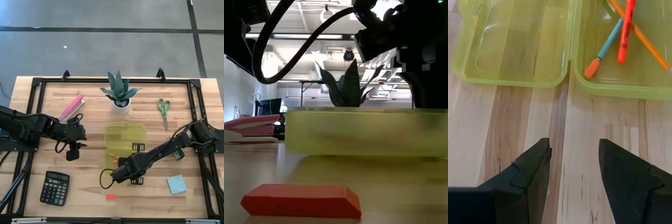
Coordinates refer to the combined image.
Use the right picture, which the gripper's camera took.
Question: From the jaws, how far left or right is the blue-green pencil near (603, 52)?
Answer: right by 0.045m

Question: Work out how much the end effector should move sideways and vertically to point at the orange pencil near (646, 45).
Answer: right by 0.102m, up by 0.050m

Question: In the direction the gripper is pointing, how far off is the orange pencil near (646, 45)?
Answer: 0.178m

